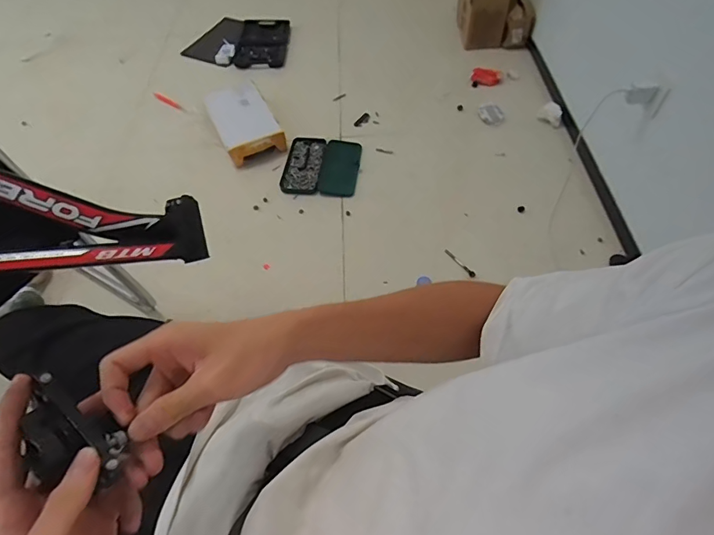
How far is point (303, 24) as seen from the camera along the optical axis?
1.85 meters

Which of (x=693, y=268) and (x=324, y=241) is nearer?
(x=693, y=268)

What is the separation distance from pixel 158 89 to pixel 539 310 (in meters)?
1.68

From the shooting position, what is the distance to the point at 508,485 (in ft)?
0.69

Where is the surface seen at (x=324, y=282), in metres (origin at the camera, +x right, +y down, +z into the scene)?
(-0.092, 0.042, 1.246)

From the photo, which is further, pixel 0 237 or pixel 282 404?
pixel 0 237

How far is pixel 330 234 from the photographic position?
4.256ft

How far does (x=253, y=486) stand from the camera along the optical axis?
33.9cm

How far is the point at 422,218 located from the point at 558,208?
0.39 meters

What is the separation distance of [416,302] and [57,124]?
1714 mm

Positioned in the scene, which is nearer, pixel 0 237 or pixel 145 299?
pixel 0 237

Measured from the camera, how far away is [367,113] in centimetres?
156.6

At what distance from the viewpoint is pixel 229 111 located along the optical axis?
1439mm

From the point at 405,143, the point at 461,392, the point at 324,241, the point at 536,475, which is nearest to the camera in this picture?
the point at 536,475

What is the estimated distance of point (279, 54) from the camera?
5.709ft

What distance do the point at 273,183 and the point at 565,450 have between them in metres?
1.27

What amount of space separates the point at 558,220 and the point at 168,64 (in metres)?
1.50

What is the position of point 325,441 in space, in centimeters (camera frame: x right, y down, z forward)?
(-2.3, 13.1, 32.7)

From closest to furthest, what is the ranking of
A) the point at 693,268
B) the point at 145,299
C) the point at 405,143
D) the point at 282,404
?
the point at 693,268 → the point at 282,404 → the point at 145,299 → the point at 405,143

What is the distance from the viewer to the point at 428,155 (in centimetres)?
146.1

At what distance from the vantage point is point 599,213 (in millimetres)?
1218

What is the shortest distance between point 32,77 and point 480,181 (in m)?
2.00

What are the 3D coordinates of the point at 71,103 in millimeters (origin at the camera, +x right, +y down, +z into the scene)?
(-1094, -629, 1665)
